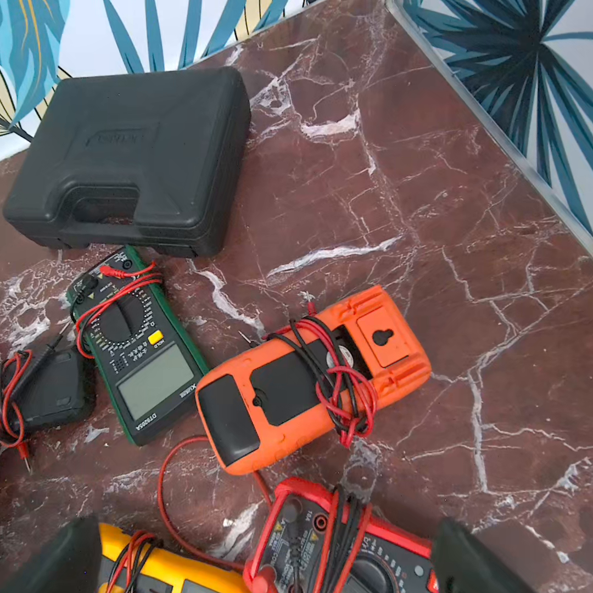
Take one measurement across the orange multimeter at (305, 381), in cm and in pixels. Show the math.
Real size ≈ 17.1 cm
Edges: (206, 431), (410, 329)
Size in pixels = √((410 - 206)² + (431 - 329)²) = 228 px
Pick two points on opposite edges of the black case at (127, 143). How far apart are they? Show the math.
Real size ≈ 18.4 cm
Edges: (120, 243), (132, 75)
Size in pixels = √((132 - 120)² + (243 - 75)²) = 168 px
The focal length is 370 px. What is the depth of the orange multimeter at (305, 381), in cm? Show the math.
Distance from the camera = focal length · real size / size in pixels = 370 · 17.1 / 228 = 27.8 cm
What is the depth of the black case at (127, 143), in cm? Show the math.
Distance from the camera = focal length · real size / size in pixels = 370 · 18.4 / 168 = 40.5 cm
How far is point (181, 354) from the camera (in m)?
0.33
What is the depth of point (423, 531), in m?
0.27
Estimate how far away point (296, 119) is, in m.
0.43
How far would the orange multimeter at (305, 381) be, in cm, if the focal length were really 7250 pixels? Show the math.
Distance from the camera = focal length · real size / size in pixels = 7250 · 17.1 / 228 = 543.8 cm
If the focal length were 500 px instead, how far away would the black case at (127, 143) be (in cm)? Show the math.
Distance from the camera = focal length · real size / size in pixels = 500 · 18.4 / 168 = 54.8 cm
